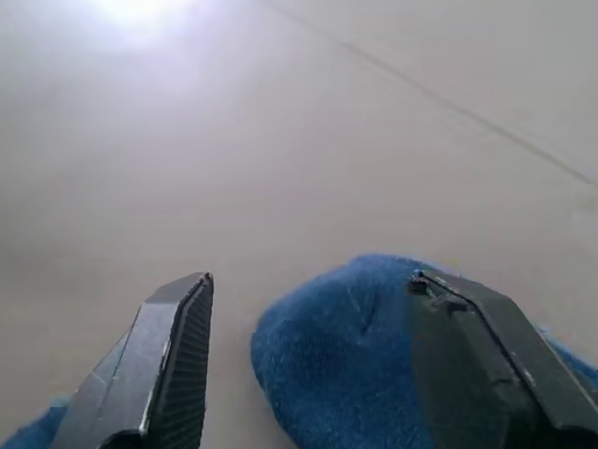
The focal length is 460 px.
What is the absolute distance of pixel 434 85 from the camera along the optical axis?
0.274 m

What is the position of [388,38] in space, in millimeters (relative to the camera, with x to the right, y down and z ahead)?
(60, -126, 319)

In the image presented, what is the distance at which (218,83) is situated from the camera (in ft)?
0.993

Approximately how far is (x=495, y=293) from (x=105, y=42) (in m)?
0.381

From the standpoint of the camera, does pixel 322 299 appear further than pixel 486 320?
Yes

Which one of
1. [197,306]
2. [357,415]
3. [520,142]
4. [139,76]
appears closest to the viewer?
[197,306]

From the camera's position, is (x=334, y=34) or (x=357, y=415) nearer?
(x=357, y=415)

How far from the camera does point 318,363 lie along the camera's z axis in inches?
5.18

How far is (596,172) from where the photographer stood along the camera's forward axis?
8.44 inches

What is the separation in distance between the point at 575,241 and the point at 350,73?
16.5 centimetres

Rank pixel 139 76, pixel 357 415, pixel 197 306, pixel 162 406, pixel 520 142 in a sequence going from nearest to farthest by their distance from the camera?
pixel 162 406, pixel 197 306, pixel 357 415, pixel 520 142, pixel 139 76

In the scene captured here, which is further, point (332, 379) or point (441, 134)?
point (441, 134)

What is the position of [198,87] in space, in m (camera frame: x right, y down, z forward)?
(-0.067, -0.090, 0.302)

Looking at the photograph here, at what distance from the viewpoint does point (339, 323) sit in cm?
13.9

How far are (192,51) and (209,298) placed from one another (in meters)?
0.287

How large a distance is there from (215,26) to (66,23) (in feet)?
0.496

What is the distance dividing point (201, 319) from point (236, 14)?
0.350m

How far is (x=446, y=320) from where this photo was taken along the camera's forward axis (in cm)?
7.9

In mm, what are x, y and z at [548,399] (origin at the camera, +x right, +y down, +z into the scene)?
(32, 23, 60)

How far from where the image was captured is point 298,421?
122 mm

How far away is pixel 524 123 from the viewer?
24.2 cm

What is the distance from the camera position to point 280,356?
132 mm

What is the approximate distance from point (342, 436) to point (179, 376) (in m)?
0.067
